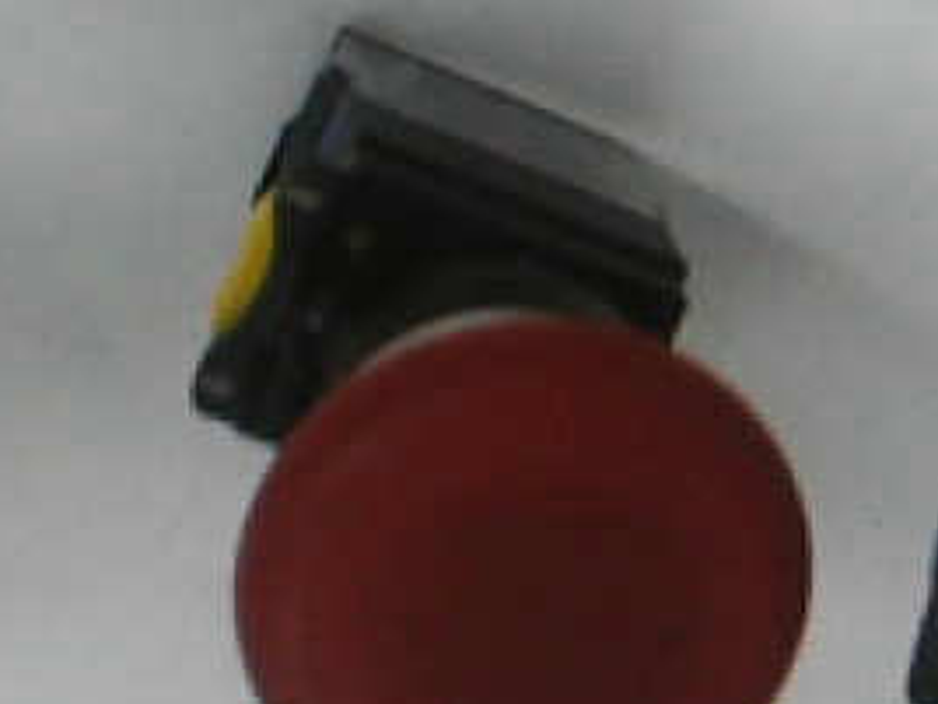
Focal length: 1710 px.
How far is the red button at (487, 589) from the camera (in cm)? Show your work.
Real size: about 3.8 cm
Endpoints: (242, 639), (802, 527)
Size in the image = sqrt((802 - 242)^2 + (639 - 527)^2) = 571 px
Depth = focal length * real size / size in the image = 1710 * 3.8 / 571 = 11.4 cm
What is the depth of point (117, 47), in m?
0.174
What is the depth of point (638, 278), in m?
0.148
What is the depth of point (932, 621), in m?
0.115
